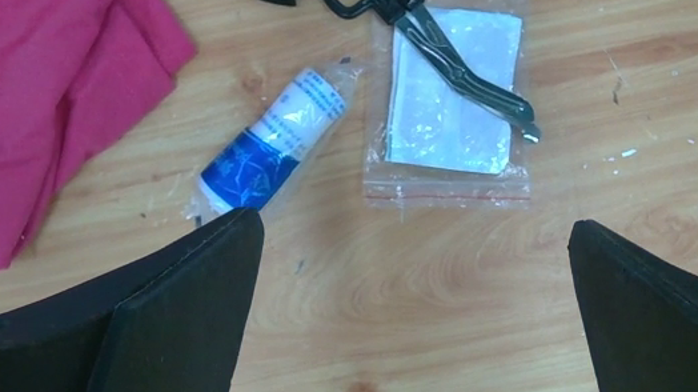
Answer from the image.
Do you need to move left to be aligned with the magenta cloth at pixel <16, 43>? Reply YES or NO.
YES
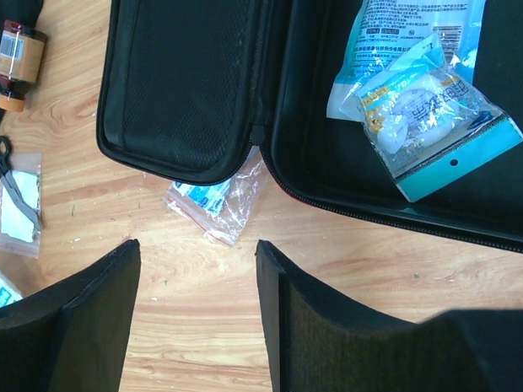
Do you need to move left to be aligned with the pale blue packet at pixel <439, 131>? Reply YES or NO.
NO
